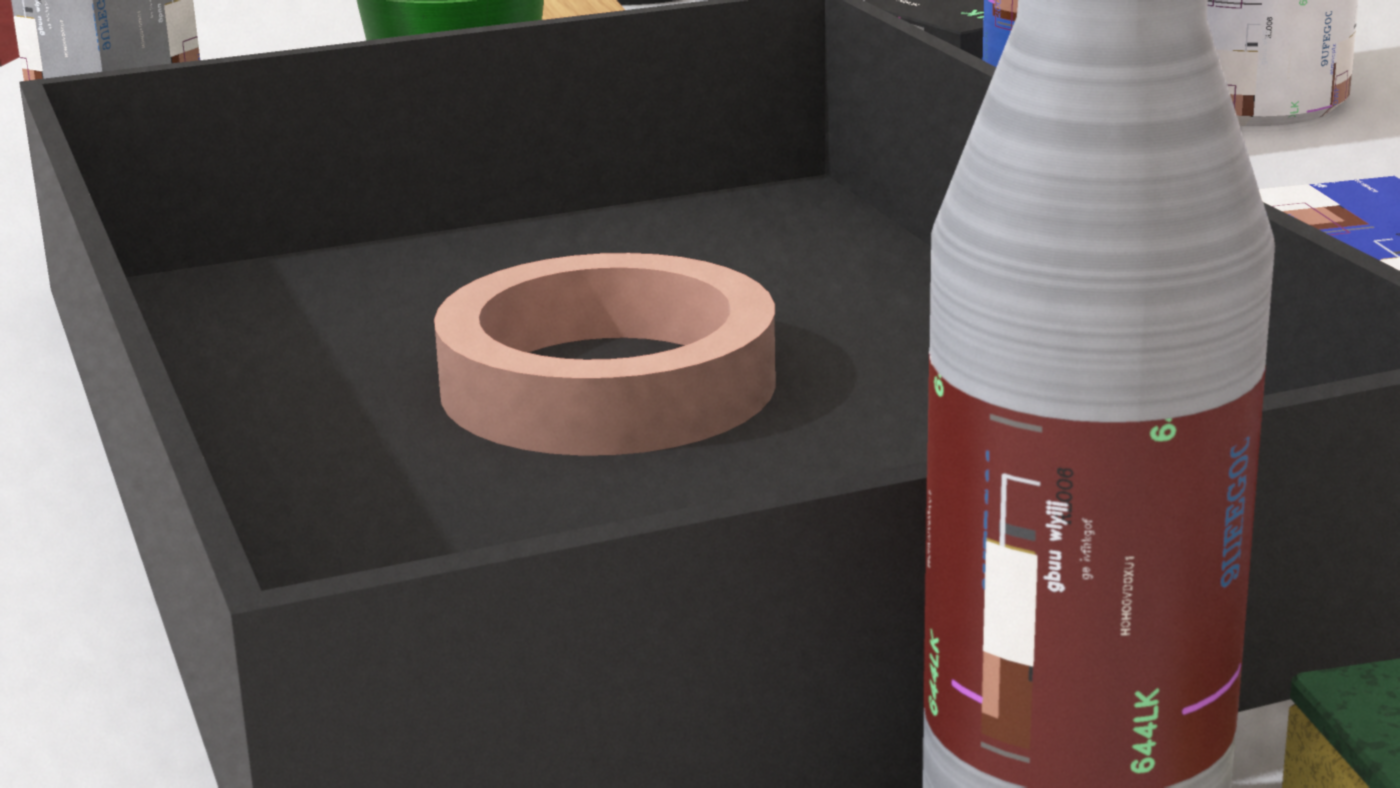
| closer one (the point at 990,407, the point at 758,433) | The point at 990,407. |
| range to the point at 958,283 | 0.387 m. |
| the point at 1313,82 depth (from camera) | 0.912 m. |
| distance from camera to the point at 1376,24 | 1.067 m. |
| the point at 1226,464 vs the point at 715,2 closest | The point at 1226,464. |
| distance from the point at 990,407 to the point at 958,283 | 0.022 m. |
